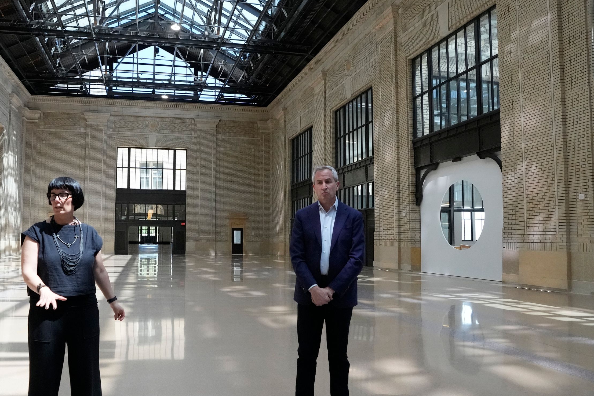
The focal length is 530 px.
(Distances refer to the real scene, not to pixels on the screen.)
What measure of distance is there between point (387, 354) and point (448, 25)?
44.9 ft

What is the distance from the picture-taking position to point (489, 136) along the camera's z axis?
49.3 feet

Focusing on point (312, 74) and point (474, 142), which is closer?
point (474, 142)

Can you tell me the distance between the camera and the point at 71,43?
27.3 m

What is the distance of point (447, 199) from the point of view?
17.1 meters

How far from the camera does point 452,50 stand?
16978 millimetres

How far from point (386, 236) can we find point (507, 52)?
7.98m

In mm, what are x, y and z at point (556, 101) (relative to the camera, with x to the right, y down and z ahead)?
(5655, -2116, 12597)

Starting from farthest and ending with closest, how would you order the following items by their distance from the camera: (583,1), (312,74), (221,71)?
1. (221,71)
2. (312,74)
3. (583,1)

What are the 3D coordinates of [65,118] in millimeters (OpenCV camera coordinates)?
(-14906, -5125, 32751)

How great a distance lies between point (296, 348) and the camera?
19.3 ft

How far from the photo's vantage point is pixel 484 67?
15.5m

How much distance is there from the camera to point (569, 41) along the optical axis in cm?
1257

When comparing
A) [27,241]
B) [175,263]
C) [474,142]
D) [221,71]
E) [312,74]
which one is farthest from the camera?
[221,71]

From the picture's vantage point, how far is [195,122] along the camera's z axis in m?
35.3

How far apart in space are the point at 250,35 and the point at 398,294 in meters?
17.9

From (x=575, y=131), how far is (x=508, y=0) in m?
4.14

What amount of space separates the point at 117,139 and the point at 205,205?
7233 mm

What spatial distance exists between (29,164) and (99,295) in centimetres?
2597

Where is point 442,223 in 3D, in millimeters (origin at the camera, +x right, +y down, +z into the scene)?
(4477, 834, 17287)

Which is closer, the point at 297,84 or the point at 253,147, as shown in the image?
the point at 297,84

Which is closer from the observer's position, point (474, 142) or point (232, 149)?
point (474, 142)

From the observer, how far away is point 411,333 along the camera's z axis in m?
6.72
